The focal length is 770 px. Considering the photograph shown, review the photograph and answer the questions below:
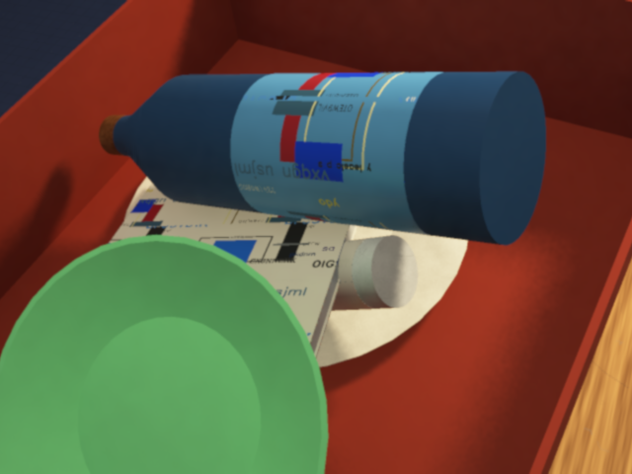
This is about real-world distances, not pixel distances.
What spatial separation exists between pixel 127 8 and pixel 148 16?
27mm

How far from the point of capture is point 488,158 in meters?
0.37

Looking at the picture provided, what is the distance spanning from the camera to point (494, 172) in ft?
1.23

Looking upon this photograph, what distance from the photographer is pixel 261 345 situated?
357 mm

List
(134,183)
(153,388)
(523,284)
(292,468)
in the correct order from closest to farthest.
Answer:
(292,468) → (153,388) → (523,284) → (134,183)

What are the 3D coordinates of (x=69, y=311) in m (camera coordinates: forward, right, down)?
(0.381, -0.124, 0.038)

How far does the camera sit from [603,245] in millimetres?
541

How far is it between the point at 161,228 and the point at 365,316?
152 mm

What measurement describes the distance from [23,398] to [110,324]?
0.06 meters

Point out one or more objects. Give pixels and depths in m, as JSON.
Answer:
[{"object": "bottle", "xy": [348, 148], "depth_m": 0.401}]

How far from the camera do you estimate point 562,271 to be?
53.1cm

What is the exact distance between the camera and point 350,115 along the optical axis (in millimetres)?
404

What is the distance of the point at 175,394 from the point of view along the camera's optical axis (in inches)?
14.63

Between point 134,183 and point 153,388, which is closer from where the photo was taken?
point 153,388

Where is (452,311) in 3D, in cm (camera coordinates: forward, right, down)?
(51.9, 9.2, 5.0)

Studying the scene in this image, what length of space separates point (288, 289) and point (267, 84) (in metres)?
0.12

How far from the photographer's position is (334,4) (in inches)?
25.53

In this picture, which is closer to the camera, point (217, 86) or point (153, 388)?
point (153, 388)
